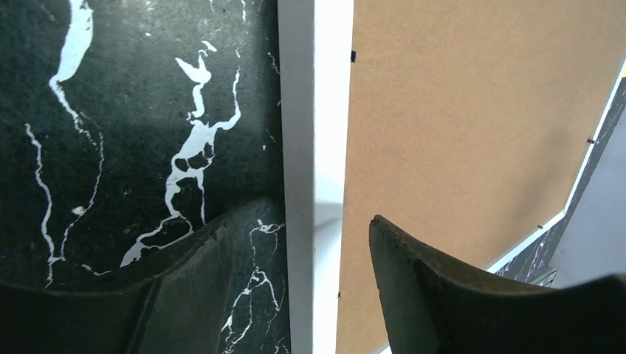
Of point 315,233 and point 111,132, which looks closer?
point 111,132

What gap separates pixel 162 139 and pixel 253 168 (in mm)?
42

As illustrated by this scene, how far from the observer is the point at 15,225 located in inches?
4.00

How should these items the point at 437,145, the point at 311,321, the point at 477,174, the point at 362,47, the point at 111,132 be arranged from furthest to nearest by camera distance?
the point at 477,174, the point at 437,145, the point at 311,321, the point at 362,47, the point at 111,132

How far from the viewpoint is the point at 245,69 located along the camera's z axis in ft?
0.420

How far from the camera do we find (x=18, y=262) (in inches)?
4.16

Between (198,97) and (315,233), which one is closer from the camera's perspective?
(198,97)

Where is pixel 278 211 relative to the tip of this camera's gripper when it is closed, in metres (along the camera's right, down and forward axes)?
(-0.012, -0.002, 0.016)

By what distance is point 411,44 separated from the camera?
0.160 m

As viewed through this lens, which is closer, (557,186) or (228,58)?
(228,58)

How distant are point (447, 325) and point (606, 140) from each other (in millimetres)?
716

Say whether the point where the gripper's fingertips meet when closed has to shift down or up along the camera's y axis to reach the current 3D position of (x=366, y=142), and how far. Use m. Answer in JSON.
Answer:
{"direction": "up", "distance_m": 0.037}

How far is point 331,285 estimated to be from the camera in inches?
6.82

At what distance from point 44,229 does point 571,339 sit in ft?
0.458

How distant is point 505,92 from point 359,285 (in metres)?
0.179

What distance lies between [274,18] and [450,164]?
160 millimetres

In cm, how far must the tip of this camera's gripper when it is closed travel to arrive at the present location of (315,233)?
0.9

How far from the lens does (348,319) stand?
0.216 m

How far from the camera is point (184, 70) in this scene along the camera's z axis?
115 mm

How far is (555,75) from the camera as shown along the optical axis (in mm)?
283

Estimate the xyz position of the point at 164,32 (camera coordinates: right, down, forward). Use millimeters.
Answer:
(-48, -50, 107)

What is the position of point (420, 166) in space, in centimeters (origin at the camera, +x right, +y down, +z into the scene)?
(7.2, -0.9, 20.4)

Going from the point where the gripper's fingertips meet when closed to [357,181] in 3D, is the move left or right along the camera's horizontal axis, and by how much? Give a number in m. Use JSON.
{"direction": "right", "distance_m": 0.030}

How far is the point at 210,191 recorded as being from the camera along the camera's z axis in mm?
138

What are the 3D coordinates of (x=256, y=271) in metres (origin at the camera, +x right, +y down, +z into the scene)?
(-0.027, 0.049, 0.171)

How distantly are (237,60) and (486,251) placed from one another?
0.321 m

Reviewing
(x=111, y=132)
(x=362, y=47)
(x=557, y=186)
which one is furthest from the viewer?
(x=557, y=186)
